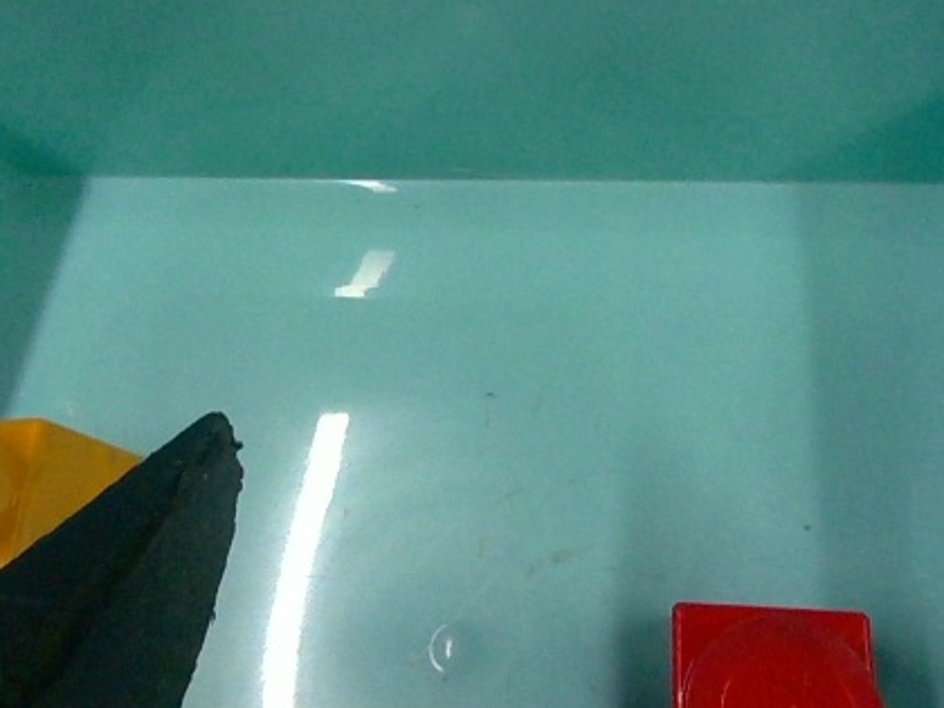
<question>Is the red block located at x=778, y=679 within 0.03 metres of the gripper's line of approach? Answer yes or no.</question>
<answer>No.</answer>
